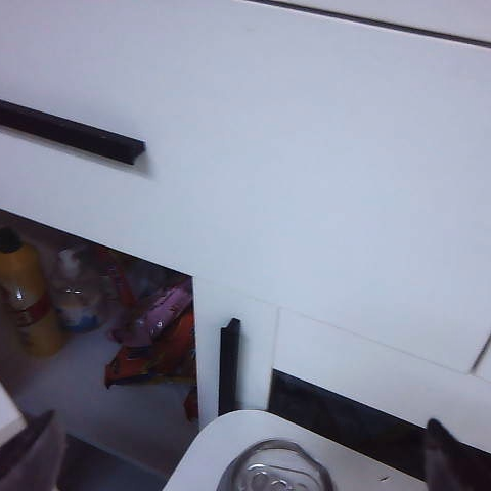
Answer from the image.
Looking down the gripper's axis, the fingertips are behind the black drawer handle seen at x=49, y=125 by 21.2 cm.
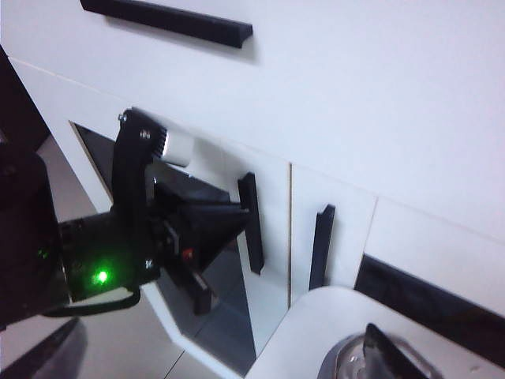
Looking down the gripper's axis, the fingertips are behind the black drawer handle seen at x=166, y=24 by 19.3 cm.
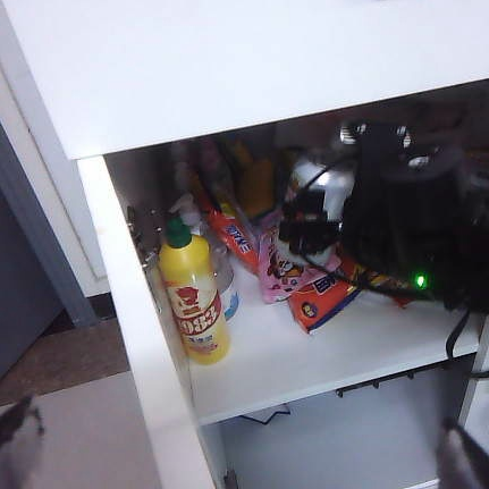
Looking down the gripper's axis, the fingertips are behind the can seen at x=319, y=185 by 35.8 cm.
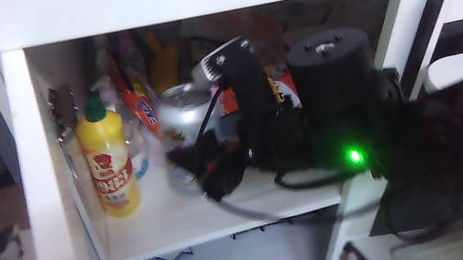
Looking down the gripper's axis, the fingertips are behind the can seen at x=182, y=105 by 28.1 cm.
